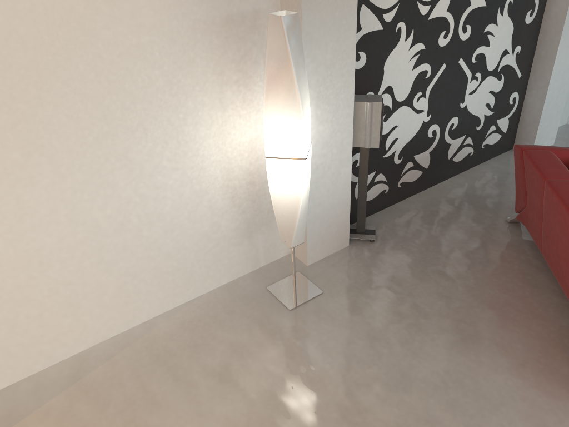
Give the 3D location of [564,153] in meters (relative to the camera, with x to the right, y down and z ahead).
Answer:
(1.91, -0.41, 3.36)

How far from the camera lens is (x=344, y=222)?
3.60m

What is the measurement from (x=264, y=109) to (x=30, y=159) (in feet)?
3.81

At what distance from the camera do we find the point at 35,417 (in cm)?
260

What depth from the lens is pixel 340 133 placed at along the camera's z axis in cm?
319

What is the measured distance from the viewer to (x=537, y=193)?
125 inches

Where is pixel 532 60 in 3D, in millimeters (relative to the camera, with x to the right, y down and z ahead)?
(2284, -1404, 4537)

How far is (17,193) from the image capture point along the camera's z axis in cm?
237

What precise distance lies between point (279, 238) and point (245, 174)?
0.65m

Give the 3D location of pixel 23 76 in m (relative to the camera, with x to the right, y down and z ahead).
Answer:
(-1.15, -0.60, 2.17)

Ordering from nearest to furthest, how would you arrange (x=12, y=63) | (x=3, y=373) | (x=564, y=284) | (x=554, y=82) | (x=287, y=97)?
(x=12, y=63), (x=287, y=97), (x=3, y=373), (x=564, y=284), (x=554, y=82)

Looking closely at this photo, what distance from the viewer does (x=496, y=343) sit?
2.89 m

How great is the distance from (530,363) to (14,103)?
9.71 feet

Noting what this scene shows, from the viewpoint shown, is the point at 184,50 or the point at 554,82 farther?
the point at 554,82

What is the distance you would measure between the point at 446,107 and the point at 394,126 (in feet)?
1.99

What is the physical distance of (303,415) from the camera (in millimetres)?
2541

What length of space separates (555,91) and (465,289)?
2499 mm

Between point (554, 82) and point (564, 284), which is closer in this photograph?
point (564, 284)

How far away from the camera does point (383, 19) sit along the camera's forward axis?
10.7 feet

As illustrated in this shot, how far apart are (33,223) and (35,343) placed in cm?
75

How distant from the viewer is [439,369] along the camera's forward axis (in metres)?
2.75

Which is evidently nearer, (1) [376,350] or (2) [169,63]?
(2) [169,63]

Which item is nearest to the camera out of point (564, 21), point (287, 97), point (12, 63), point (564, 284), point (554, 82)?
point (12, 63)
